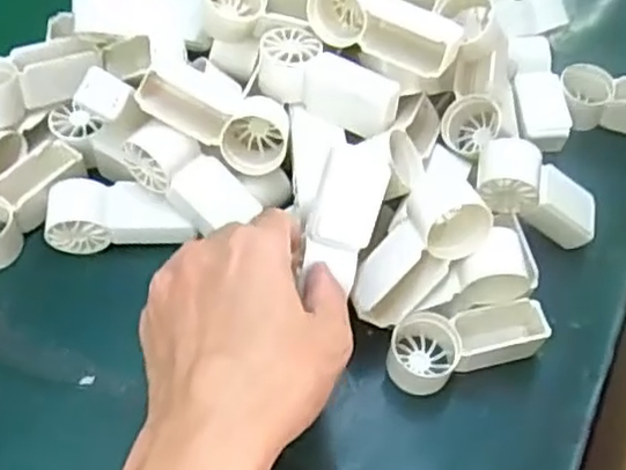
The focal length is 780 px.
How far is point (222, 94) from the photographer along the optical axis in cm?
49.2

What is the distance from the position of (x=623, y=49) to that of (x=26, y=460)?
0.56 m

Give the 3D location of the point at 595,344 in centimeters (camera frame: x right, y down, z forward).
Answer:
(17.3, 6.7, 47.1)

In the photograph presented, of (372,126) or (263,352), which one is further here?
(372,126)

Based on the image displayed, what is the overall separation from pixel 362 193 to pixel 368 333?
0.308ft

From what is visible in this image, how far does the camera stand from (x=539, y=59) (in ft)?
1.90

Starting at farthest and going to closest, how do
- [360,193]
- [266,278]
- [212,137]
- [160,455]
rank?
1. [212,137]
2. [360,193]
3. [266,278]
4. [160,455]

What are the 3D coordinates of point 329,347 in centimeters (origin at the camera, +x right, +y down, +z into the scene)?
(0.7, 5.0, 34.6)

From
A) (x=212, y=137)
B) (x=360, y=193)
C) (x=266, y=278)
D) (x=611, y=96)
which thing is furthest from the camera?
(x=611, y=96)

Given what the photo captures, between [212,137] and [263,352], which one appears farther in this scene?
[212,137]

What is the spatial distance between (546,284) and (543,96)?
145 millimetres

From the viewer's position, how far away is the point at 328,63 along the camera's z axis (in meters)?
0.48

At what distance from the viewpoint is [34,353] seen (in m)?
0.47

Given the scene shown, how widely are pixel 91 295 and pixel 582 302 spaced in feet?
1.02

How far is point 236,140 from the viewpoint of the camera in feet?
1.63

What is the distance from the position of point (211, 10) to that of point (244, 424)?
0.30m

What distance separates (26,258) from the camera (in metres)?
0.51

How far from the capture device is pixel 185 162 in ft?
1.57

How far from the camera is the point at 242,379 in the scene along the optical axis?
0.32 metres

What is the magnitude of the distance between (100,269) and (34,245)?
1.82 inches

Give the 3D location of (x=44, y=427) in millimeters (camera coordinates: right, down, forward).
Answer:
(-150, 108, 446)

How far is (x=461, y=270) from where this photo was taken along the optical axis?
17.29 inches

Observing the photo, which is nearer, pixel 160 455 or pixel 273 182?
pixel 160 455
